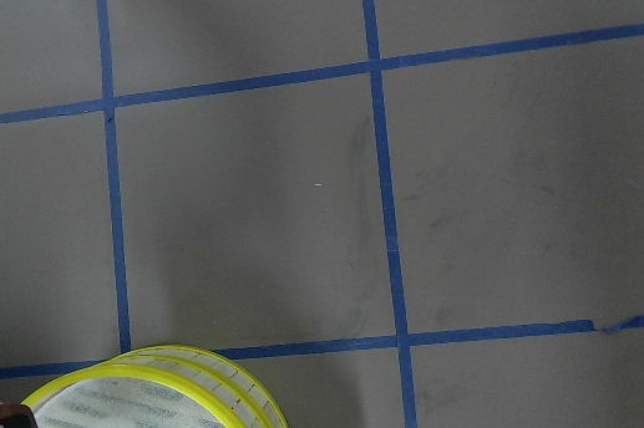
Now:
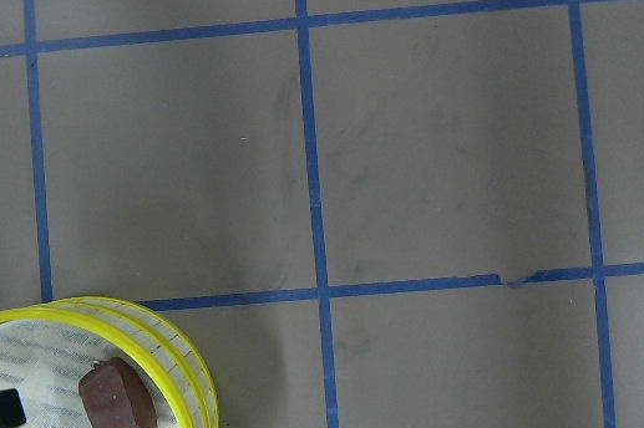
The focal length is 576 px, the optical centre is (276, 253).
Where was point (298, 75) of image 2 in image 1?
[371, 119]
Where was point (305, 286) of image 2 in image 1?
[384, 334]
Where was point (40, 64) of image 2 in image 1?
[117, 118]
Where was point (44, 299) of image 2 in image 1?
[122, 349]
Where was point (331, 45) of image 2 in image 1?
[405, 87]
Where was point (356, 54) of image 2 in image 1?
[431, 95]
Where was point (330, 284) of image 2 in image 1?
[410, 331]
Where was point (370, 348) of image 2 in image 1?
[454, 399]
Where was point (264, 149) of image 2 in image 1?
[338, 195]
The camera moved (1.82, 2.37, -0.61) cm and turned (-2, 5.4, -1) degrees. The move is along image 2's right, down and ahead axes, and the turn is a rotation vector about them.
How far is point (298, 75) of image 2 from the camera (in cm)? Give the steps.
In image 1: (371, 119)
Lens distortion: small
Without the rotation = (371, 119) rotated by (2, -5.4, 1) degrees = (319, 100)
Disparity in y = 100 - 75 = 25 px
Pixels from centre = 100 - 253 = -153 px
Depth = (focal length × move down - pixels from centre × move ahead) / disparity = (576 × 2.37 - (-153) × (-0.61)) / 25 = (1365.12 - 93.33) / 25 = 1271.79 / 25 = 50.9 cm
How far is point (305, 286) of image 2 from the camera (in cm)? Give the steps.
In image 1: (384, 334)
Lens distortion: small
Without the rotation = (384, 334) rotated by (2, -5.4, 1) degrees = (327, 314)
Disparity in y = 314 - 286 = 28 px
Pixels from centre = 314 - 253 = 61 px
Depth = (focal length × move down - pixels from centre × move ahead) / disparity = (576 × 2.37 - 61 × (-0.61)) / 28 = (1365.12 - (-37.21)) / 28 = 1402.33 / 28 = 50.1 cm
